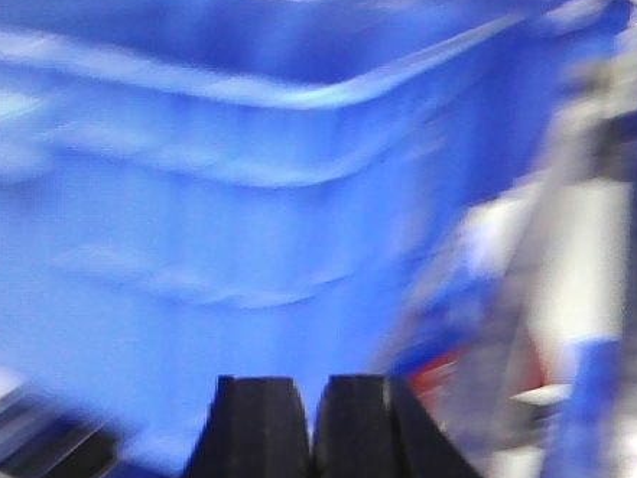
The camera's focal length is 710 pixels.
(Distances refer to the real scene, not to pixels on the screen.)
As the crow flies, the spot at (35, 315) to the spot at (172, 20) is 16.2in.
Relative to the camera, the spot at (70, 129) sits at a depth of 10.1in.
The camera sees the spot at (35, 315) at a depth of 12.0in.
The range offset of the spot at (159, 18) beyond the spot at (42, 260) is 13.6in.
The estimated depth of the spot at (510, 185) from the camera is 25.2in.
